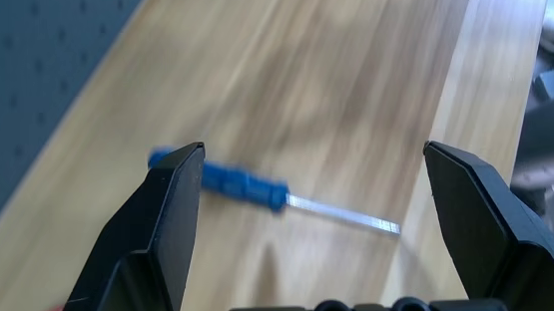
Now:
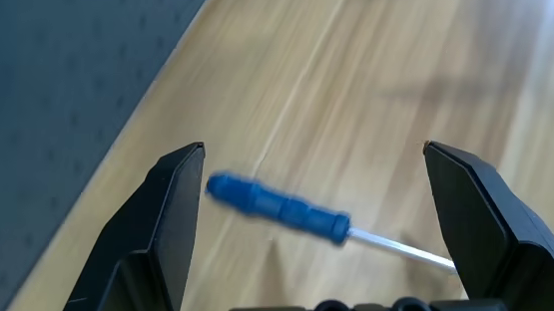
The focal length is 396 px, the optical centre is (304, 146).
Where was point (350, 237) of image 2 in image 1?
[289, 205]
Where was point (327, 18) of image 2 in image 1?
[269, 4]
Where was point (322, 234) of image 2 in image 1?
[261, 204]
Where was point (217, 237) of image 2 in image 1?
hidden
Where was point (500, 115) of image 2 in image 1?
[429, 89]
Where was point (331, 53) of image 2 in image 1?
[273, 36]
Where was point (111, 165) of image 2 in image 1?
[55, 148]
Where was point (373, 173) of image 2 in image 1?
[311, 146]
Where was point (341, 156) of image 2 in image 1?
[281, 132]
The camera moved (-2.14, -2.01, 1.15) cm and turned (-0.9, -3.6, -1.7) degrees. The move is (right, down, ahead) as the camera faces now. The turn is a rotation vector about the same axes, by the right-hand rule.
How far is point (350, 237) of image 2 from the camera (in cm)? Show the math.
Match in image 1: (289, 205)
Lens distortion: small
Without the rotation = (289, 205) rotated by (0.9, 3.6, 1.7) degrees = (312, 199)
Shift in x = 312 - 350 = -38 px
Pixels from centre = 312 - 304 = 8 px
Depth = (focal length * move right - pixels from centre * move ahead) / shift = (396 * (-2.14) - 8 * 1.15) / (-38) = (-847.44 - 9.2) / (-38) = -856.64 / (-38) = 22.5 cm
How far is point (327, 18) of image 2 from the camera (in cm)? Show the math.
Match in image 1: (269, 4)
Lens distortion: small
Without the rotation = (269, 4) rotated by (0.9, 3.6, 1.7) degrees = (298, -3)
Shift in x = 298 - 327 = -29 px
Pixels from centre = 298 - 304 = -6 px
Depth = (focal length * move right - pixels from centre * move ahead) / shift = (396 * (-2.14) - (-6) * 1.15) / (-29) = (-847.44 - (-6.9)) / (-29) = -840.54 / (-29) = 29.0 cm
